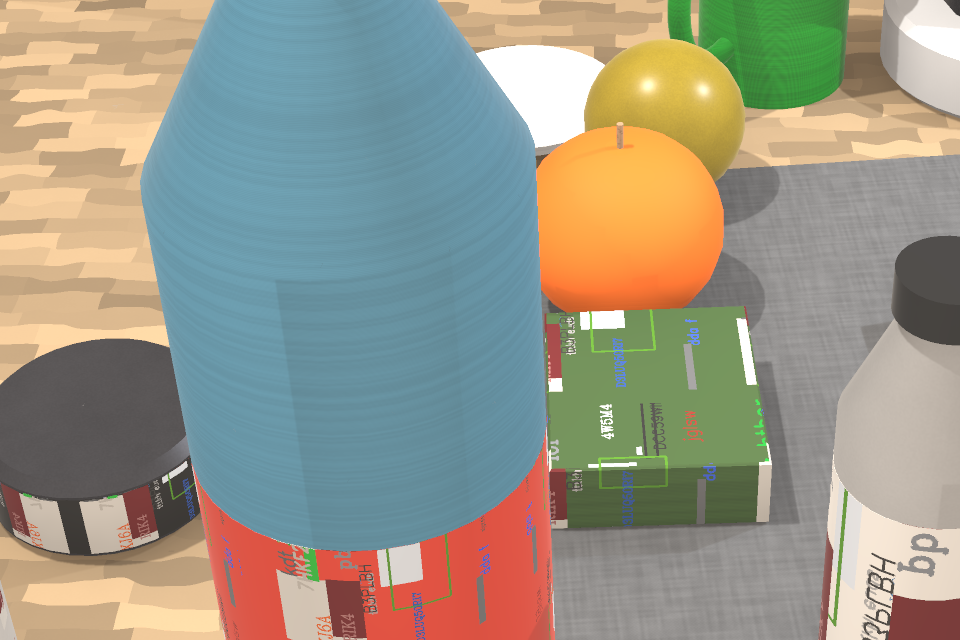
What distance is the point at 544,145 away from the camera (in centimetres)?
83.5

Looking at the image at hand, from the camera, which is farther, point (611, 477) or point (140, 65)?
point (140, 65)

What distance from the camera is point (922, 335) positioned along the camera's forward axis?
0.50 metres

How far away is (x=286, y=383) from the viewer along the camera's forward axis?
41.9 centimetres

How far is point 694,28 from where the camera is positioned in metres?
0.94

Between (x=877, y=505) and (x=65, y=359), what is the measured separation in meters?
0.32

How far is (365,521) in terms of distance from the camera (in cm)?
44.2

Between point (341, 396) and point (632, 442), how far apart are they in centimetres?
25.8

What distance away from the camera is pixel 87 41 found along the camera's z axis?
96.1 centimetres

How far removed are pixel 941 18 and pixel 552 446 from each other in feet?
1.06

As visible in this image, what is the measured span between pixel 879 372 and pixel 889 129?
0.36m

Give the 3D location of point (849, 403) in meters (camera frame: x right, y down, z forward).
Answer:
(0.100, 0.023, 0.531)

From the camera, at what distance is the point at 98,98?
918 mm

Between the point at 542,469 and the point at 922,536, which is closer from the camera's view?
the point at 542,469

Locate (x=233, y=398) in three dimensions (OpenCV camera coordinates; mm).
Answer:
(-54, 17, 429)

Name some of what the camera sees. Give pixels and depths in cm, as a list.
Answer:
- ball (672, 99): 77.8 cm
- box (655, 419): 67.2 cm

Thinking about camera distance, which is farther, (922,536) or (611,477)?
(611,477)

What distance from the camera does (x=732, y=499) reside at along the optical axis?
66.2 centimetres
